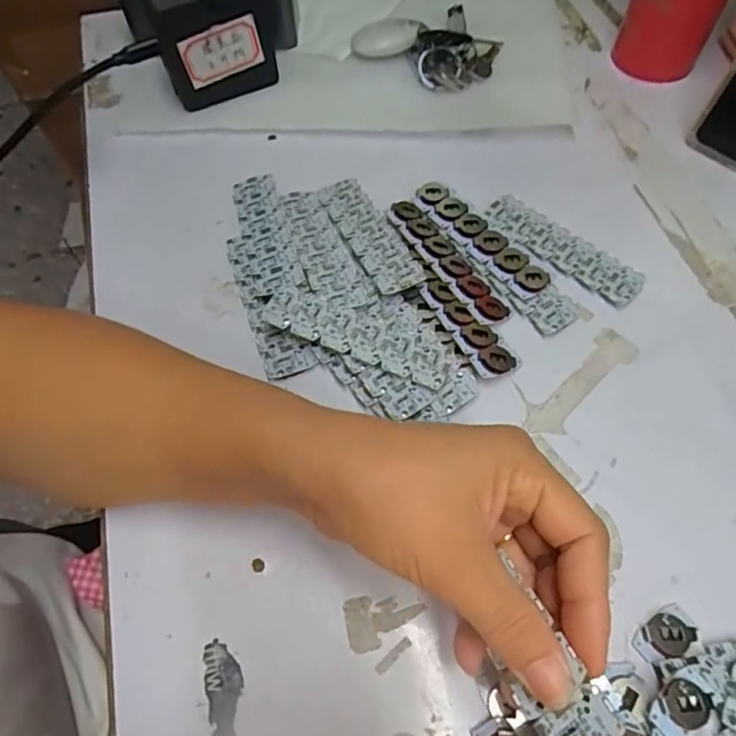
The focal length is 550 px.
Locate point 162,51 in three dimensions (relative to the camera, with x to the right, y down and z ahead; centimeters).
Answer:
(-14.3, -22.0, 38.3)

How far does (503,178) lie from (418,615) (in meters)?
0.289

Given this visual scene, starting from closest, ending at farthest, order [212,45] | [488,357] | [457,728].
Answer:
[457,728] → [488,357] → [212,45]

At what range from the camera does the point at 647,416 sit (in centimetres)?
30.7

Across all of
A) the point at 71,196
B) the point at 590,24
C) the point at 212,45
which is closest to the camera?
the point at 212,45

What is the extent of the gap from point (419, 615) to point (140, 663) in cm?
13.0

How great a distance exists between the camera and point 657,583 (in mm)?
266

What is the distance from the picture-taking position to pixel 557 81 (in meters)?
0.432

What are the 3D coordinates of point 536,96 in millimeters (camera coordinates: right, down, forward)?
(131, -210, 425)

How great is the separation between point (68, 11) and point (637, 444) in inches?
23.10

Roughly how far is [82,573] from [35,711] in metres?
0.109

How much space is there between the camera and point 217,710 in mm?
243

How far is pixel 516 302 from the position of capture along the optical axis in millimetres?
337

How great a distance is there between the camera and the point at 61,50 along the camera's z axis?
536mm

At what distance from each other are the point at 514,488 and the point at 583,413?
124 mm

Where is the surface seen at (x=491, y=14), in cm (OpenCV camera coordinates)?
(10.5, -30.0, 46.5)

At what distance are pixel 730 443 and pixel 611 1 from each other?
0.429 metres

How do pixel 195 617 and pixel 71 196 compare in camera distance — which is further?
pixel 71 196

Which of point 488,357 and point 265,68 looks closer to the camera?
point 488,357

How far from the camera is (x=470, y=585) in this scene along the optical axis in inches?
7.46

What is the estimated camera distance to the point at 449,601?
0.626 ft

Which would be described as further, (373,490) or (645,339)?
(645,339)

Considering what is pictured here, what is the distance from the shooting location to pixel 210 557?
273 mm
